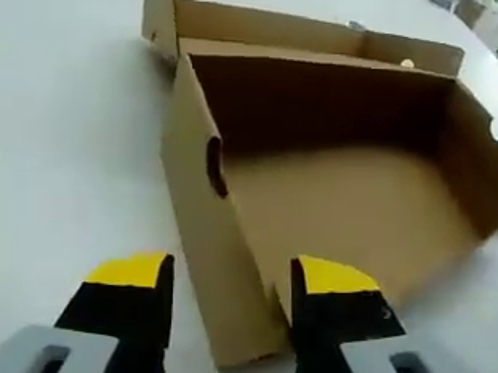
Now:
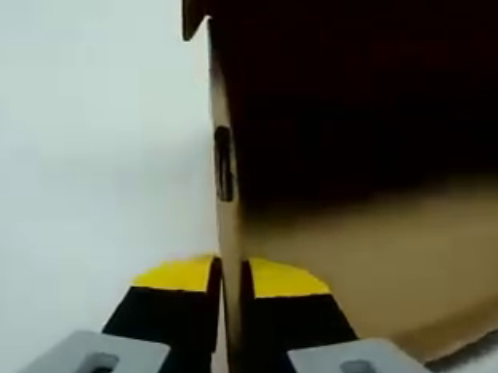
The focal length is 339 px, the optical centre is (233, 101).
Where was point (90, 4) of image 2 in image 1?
[99, 30]
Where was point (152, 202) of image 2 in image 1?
[158, 235]
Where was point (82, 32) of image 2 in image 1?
[91, 57]
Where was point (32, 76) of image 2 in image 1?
[36, 86]
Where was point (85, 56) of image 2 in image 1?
[93, 82]
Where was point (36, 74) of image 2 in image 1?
[40, 85]
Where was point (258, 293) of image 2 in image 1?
on the gripper
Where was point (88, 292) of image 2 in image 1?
hidden
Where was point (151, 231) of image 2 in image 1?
hidden
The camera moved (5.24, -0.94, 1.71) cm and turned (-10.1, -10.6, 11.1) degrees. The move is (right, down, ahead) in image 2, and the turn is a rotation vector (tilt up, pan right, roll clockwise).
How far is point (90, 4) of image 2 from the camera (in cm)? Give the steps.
Same point in image 1: (99, 30)
Lens distortion: too large to triangulate
Estimated depth ≈ 32.1 cm
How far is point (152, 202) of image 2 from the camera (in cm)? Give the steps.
Same point in image 1: (158, 235)
Lens distortion: too large to triangulate
Estimated depth ≈ 19.1 cm
